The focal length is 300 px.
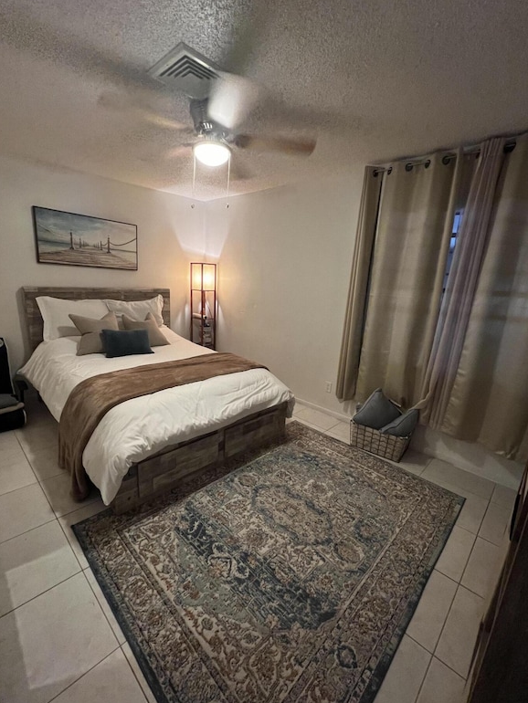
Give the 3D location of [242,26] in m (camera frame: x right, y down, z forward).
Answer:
(-0.09, -1.29, 1.24)

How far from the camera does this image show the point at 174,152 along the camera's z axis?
255 centimetres

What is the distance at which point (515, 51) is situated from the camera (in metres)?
1.29

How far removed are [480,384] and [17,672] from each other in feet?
9.56

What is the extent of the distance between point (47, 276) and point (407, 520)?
3845mm

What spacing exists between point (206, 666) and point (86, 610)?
0.58 meters

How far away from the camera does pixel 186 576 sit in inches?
57.0

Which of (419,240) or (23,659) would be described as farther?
(419,240)

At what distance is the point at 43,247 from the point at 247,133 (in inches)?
91.5

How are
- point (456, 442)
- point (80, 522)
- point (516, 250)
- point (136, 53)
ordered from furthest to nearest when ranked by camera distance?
point (456, 442) → point (516, 250) → point (80, 522) → point (136, 53)

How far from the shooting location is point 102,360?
103 inches

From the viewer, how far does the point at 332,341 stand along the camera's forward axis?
3.22 meters

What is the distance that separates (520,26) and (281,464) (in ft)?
8.31

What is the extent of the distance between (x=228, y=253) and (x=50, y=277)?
2.07 m

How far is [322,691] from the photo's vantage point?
108 centimetres

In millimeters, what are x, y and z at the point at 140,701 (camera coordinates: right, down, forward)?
(-430, 1217, 1013)

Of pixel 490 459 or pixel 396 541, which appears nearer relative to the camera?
pixel 396 541

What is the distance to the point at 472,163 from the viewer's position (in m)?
2.21

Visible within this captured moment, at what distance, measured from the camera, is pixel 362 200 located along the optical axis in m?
2.71

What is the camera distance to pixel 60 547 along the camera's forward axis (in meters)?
1.55

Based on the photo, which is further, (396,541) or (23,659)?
(396,541)

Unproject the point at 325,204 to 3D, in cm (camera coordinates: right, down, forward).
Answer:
(61, -145, 307)

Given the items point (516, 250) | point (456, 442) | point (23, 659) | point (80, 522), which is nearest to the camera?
point (23, 659)
